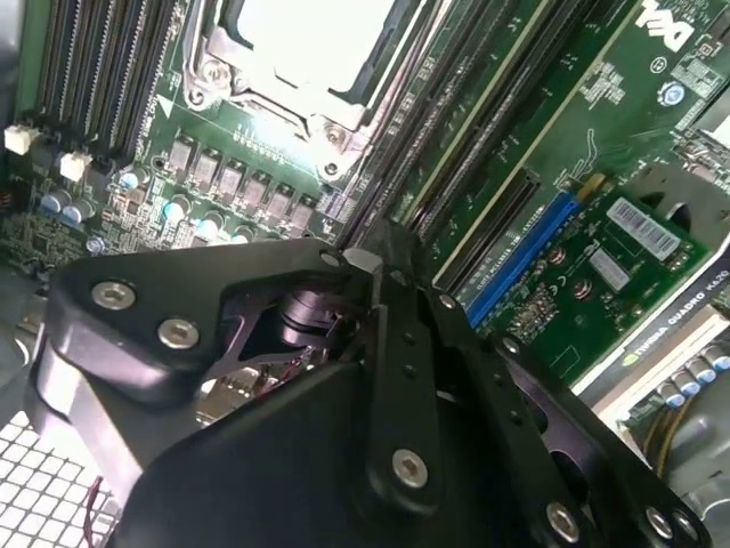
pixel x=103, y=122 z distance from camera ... 171 mm
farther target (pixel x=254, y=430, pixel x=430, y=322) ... pixel x=430, y=322
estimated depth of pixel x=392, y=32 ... 149 mm
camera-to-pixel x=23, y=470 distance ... 311 mm
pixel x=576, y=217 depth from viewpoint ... 167 mm
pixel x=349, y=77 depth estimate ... 156 mm
